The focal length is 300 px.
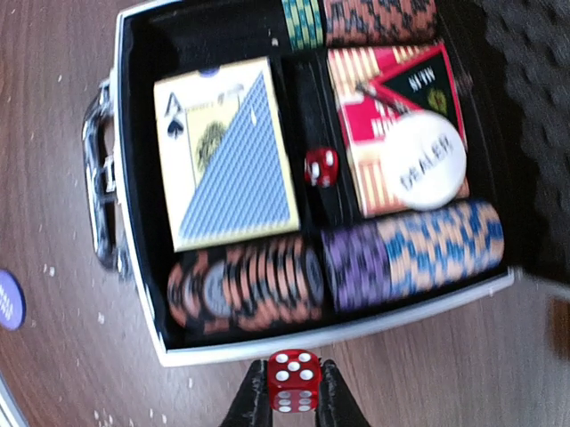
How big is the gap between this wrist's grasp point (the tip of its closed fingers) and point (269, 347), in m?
0.05

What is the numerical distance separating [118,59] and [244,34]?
0.258 feet

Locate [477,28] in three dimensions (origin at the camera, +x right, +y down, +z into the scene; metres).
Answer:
(0.112, -0.108, 0.132)

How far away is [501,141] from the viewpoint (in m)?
0.14

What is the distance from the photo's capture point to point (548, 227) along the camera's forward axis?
117mm

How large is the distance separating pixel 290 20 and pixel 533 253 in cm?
18.1

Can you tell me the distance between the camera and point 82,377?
0.16 meters

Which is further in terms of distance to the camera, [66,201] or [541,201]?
[66,201]

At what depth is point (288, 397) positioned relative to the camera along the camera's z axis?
75 millimetres

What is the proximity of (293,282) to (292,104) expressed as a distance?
0.327 feet

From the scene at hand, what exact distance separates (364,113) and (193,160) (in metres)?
0.09

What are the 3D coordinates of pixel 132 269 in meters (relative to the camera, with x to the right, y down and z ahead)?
(-0.080, 0.029, 0.138)

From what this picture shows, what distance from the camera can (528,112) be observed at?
0.389 feet

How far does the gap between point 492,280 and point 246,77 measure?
0.17 m

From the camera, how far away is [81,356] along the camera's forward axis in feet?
0.53

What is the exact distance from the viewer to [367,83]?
0.14m

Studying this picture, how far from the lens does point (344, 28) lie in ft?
0.46

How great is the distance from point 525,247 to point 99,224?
24.9 cm

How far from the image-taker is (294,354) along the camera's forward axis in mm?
82

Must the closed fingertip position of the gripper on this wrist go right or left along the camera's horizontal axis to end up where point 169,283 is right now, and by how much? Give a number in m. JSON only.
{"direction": "left", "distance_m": 0.059}

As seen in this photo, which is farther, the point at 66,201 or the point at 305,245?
the point at 66,201

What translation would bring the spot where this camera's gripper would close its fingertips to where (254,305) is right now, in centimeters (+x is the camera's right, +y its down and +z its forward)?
(-1.7, -1.3, 3.7)

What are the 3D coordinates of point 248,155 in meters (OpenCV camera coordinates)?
(-0.020, -0.027, 0.145)

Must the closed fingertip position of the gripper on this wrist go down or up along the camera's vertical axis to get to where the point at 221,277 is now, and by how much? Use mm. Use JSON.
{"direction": "up", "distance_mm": 24}

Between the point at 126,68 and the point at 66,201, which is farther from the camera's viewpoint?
the point at 66,201
